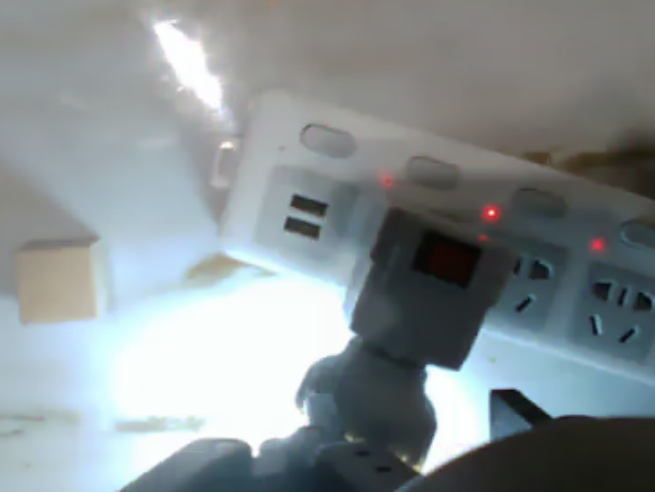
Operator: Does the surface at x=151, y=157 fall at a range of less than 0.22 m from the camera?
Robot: no
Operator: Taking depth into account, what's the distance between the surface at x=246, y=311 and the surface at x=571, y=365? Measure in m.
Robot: Straight line: 0.141 m.
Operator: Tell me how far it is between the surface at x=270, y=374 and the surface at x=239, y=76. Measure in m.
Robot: My estimate is 0.129 m.
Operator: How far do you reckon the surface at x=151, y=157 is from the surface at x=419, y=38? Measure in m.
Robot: Approximately 0.123 m.
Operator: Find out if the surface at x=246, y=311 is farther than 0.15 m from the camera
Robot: yes
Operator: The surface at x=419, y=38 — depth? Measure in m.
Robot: Around 0.340 m.
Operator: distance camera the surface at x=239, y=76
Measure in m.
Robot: I'd estimate 0.338 m.
